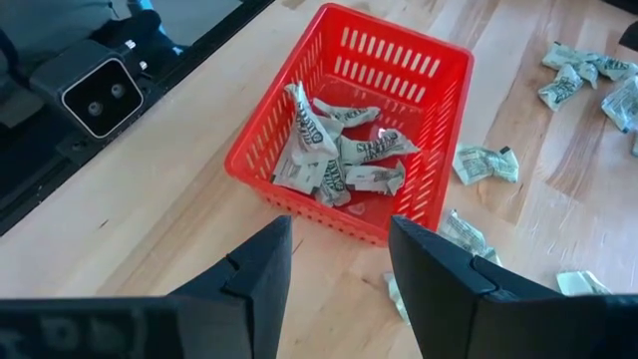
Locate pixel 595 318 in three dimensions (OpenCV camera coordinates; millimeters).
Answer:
(34, 17, 39)

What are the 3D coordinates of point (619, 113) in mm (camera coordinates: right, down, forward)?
(266, -57, 282)

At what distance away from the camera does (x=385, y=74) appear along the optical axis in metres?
0.254

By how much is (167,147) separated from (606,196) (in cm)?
33.1

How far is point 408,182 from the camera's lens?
217 millimetres

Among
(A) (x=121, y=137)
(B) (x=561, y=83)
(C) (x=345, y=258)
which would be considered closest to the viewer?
(C) (x=345, y=258)

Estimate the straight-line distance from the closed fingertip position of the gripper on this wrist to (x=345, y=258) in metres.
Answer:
0.104

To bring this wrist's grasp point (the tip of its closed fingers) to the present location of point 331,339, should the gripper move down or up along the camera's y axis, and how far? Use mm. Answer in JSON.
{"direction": "down", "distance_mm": 74}

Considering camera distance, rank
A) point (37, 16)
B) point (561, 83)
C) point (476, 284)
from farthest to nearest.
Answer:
point (37, 16) → point (561, 83) → point (476, 284)

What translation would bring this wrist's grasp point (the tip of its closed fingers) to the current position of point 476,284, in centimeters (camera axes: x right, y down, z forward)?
(2.1, 0.3, -4.5)

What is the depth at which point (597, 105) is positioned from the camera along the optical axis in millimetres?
290

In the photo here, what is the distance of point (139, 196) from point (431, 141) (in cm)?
19.8

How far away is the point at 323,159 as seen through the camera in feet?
0.730

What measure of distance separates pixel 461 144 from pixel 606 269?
12.8cm

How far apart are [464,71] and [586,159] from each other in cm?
14.1

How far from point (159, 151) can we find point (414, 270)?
0.665 ft

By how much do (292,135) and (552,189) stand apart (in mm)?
201

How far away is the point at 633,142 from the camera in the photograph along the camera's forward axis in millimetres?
274

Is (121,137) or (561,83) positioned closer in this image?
(121,137)

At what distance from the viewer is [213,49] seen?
10.88 inches

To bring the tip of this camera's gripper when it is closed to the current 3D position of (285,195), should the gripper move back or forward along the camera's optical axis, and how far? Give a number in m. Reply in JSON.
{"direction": "forward", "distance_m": 0.061}

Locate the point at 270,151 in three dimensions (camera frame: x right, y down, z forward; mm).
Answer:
(-30, -18, 213)

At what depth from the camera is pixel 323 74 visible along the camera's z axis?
0.876 feet

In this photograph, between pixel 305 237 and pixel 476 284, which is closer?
pixel 476 284

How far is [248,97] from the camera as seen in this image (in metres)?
0.258

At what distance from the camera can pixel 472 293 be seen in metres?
0.062

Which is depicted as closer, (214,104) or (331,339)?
(331,339)
